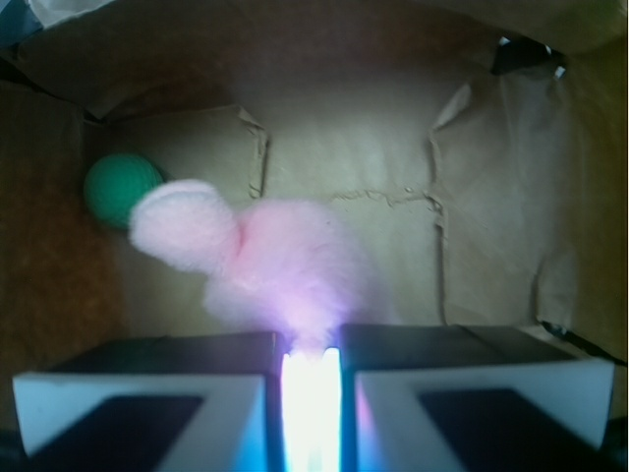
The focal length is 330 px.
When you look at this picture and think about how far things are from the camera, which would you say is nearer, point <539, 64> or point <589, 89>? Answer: Point <589, 89>, I think.
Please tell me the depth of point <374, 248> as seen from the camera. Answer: Estimated at 7.9 inches.
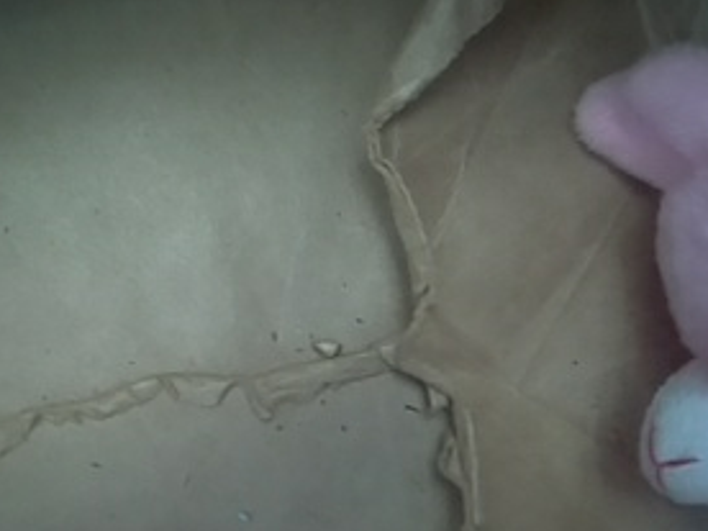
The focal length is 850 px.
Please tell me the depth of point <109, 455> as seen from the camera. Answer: Estimated at 5.0 inches.
